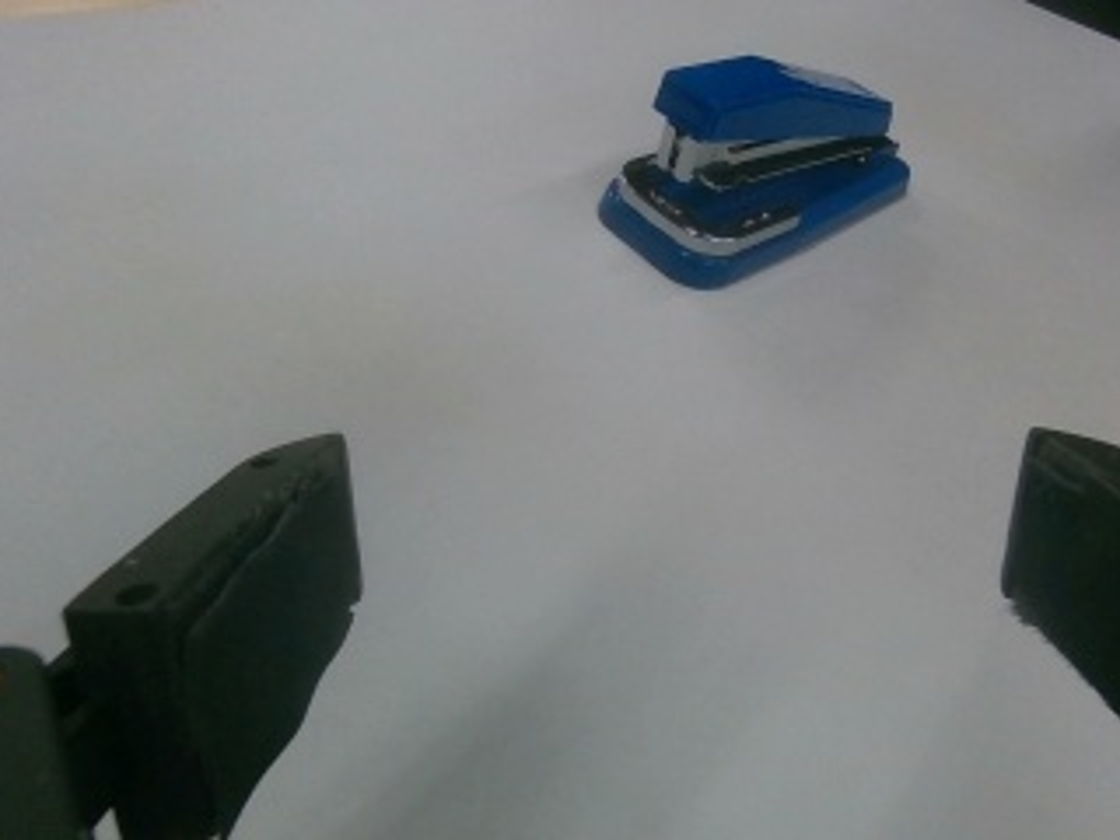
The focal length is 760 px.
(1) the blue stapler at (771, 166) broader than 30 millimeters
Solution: yes
